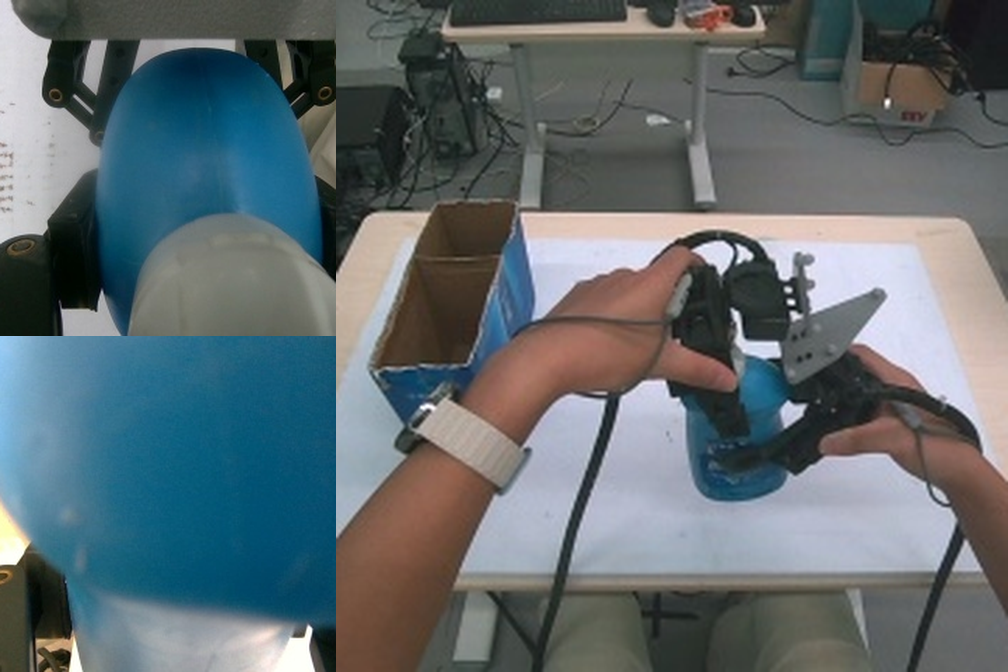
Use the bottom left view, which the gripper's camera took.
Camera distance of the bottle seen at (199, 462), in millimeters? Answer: Close to 46 mm.
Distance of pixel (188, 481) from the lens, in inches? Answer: Around 1.9 in.
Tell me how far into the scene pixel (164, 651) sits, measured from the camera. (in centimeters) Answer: 7.4 cm, roughly.
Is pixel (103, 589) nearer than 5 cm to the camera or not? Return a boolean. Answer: False
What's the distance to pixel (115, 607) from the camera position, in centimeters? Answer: Estimated at 6.7 cm.
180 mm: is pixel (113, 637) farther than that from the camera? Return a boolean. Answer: False
